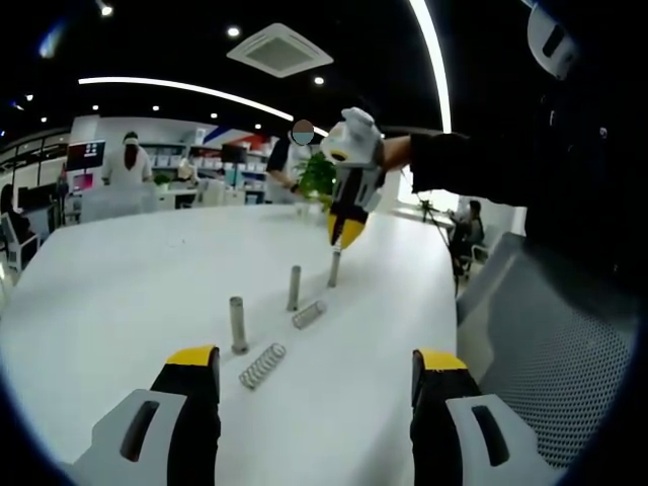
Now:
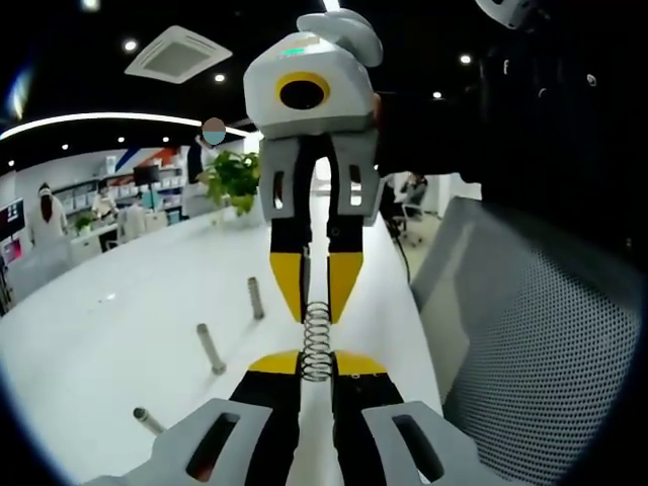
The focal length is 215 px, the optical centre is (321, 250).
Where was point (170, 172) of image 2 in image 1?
[257, 158]
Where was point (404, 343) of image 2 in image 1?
[437, 337]
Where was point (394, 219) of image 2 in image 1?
[461, 258]
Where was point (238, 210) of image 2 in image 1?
[324, 206]
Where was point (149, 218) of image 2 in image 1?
[229, 193]
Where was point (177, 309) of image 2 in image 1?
[259, 266]
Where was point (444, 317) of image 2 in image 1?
[474, 331]
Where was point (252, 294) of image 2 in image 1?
[332, 268]
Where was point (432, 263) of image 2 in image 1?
[477, 288]
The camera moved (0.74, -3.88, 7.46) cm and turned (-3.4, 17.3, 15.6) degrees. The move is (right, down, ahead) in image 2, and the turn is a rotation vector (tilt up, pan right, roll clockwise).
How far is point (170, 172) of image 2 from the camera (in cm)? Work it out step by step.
In image 1: (257, 158)
Lens distortion: too large to triangulate
Estimated depth ≈ 396.9 cm
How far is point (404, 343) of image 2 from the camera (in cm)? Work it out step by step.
In image 1: (437, 337)
Lens distortion: too large to triangulate
Estimated depth ≈ 21.3 cm
